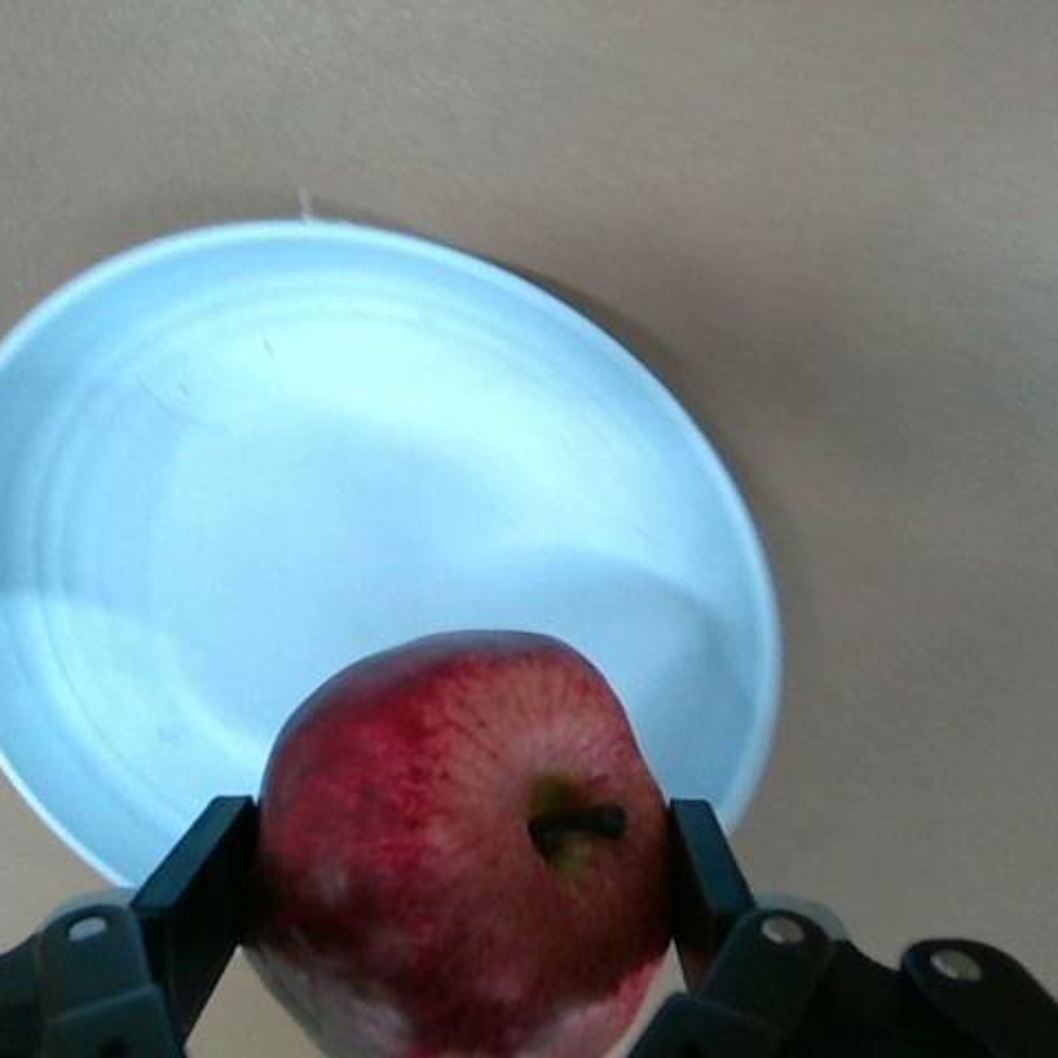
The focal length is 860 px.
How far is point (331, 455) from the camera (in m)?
0.200
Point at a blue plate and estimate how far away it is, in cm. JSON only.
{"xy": [278, 450], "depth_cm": 20.1}
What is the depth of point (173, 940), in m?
0.118
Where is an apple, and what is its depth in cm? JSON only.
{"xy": [459, 876], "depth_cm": 11.7}
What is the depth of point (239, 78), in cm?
17.4
